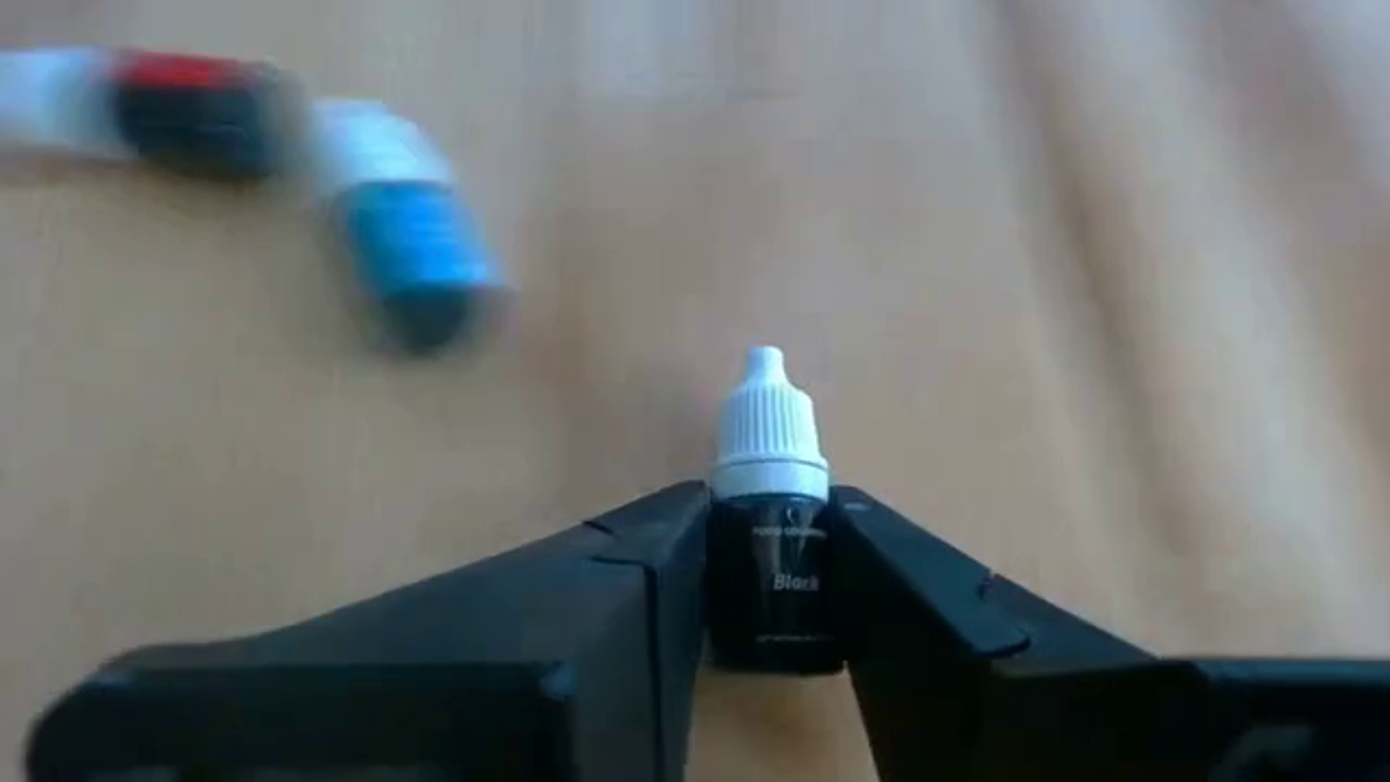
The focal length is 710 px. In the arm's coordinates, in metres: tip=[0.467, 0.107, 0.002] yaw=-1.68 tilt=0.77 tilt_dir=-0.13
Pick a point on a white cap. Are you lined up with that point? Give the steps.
White cap: at (769, 463)
Spot straight below the gripper: (776, 515)
Error right in the image ≈ -0.002 m
Error up in the image ≈ 0.004 m
Image right, in the arm's axes = (cos(yaw), sin(yaw)) = (cos(-1.68), sin(-1.68)) = (-0.109, -0.994)
Image up, in the arm's axes = (-sin(yaw), cos(yaw)) = (0.994, -0.109)
Move = error right × image right + error up × image up = -0.002 × (-0.109, -0.994) + 0.004 × (0.994, -0.109) = (0.004, 0.002) m
Goal = tip + move = (0.467, 0.107) + (0.004, 0.002) = (0.471, 0.109) m
Distance to move = √(0.004² + 0.002²) = 0.004 m
Lined up (within 0.02 m)? 0.004 < 0.02, so yes
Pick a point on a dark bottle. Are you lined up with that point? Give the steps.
Dark bottle: at (769, 578)
Spot straight below the gripper: (776, 515)
Error right in the image ≈ -0.003 m
Error up in the image ≈ -0.011 m
Image right, in the arm's axes = (cos(yaw), sin(yaw)) = (cos(-1.68), sin(-1.68)) = (-0.109, -0.994)
Image up, in the arm's axes = (-sin(yaw), cos(yaw)) = (0.994, -0.109)
Move = error right × image right + error up × image up = -0.003 × (-0.109, -0.994) + (-0.011) × (0.994, -0.109) = (-0.011, 0.004) m
Goal = tip + move = (0.467, 0.107) + (-0.011, 0.004) = (0.456, 0.111) m
Distance to move = √((-0.011)² + 0.004²) = 0.012 m
Lined up (within 0.02 m)? 0.012 < 0.02, so yes
